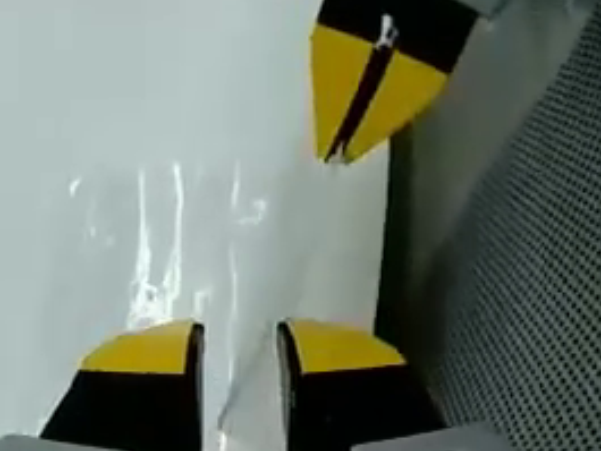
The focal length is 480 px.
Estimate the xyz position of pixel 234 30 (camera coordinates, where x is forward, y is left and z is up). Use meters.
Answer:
(0.332, 0.047, 0.143)

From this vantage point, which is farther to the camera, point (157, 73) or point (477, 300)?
point (157, 73)

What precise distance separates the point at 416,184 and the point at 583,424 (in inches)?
7.03

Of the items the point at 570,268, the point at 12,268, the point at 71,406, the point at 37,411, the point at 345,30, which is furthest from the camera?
the point at 12,268

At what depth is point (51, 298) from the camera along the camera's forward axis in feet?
0.845

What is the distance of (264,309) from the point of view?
0.254 meters

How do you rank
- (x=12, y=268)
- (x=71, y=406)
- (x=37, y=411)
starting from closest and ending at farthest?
(x=71, y=406), (x=37, y=411), (x=12, y=268)

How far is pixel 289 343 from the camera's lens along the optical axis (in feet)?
0.347

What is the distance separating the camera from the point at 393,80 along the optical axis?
14.8 centimetres

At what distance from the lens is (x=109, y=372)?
8.5cm

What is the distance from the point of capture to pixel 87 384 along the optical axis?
0.081 m

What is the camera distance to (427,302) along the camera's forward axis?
0.263 meters

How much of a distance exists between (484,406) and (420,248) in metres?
0.102

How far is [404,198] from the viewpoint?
291mm

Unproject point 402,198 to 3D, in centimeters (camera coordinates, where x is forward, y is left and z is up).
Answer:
(29.1, -6.2, 1.5)

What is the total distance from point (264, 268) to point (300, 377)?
6.77 inches

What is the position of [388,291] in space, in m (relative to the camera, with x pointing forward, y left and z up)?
(0.268, -0.050, -0.038)

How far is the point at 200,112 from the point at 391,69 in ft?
0.613

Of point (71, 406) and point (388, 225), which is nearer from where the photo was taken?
point (71, 406)

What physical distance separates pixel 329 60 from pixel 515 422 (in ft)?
0.581

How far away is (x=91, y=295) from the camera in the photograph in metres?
0.259

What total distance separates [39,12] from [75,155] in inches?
7.03

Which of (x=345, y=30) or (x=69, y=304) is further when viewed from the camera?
(x=69, y=304)
